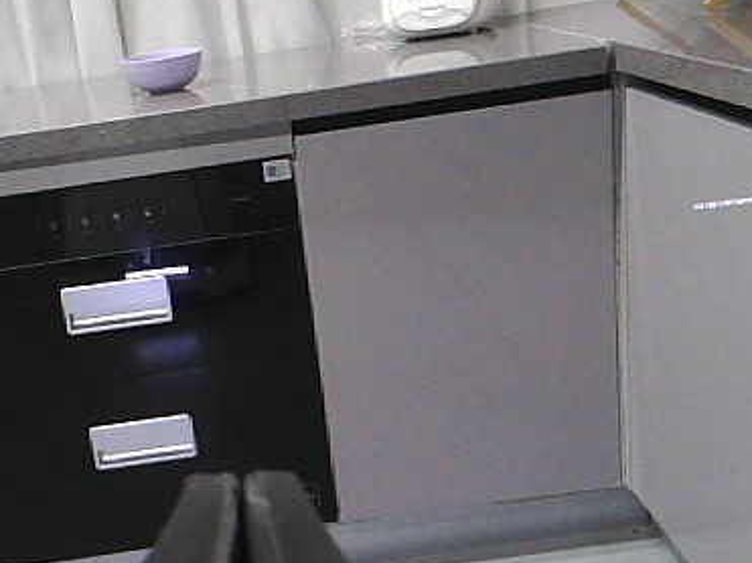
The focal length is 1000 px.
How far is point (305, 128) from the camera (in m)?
1.442
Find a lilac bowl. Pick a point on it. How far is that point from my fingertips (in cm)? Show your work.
Where the fingertips would meet: at (242, 546), depth: about 12.0 cm
Lilac bowl: at (169, 69), depth: about 157.4 cm
Ahead = object depth - fingertip depth = 157.4 - 12.0 = 145.4 cm
Right of the fingertips: about -11.3 cm
Down from the fingertips: about -38.7 cm
Total distance = sqrt(ahead^2 + right^2 + down^2) = sqrt(145.4^2 + (-11.3)^2 + (-38.7)^2) = 150.9 cm
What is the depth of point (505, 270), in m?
1.522
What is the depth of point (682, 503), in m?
1.413
